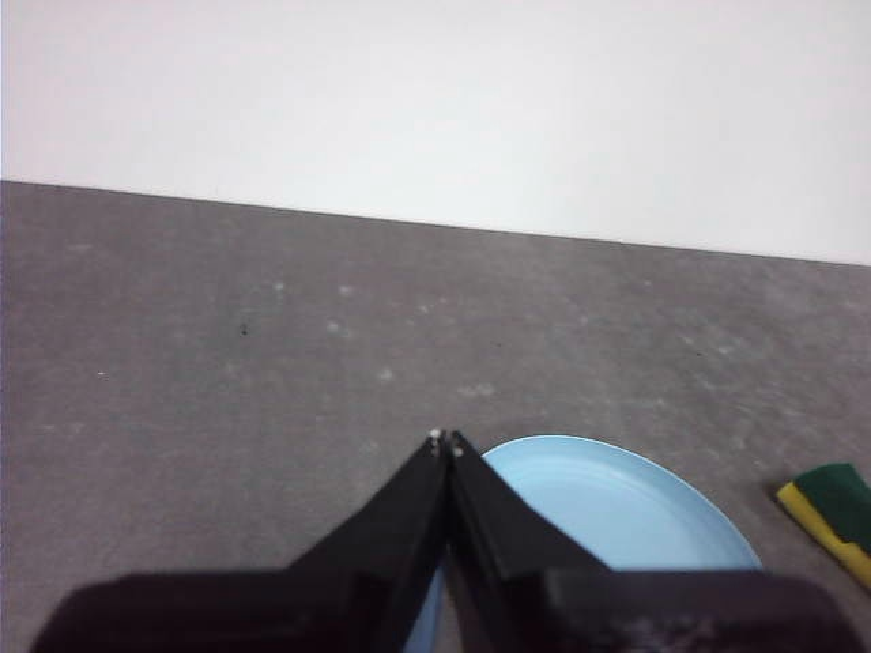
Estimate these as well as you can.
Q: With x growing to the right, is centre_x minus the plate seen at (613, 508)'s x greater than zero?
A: no
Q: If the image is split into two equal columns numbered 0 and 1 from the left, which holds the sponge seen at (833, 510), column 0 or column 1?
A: column 1
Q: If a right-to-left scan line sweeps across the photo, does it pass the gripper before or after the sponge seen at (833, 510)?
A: after
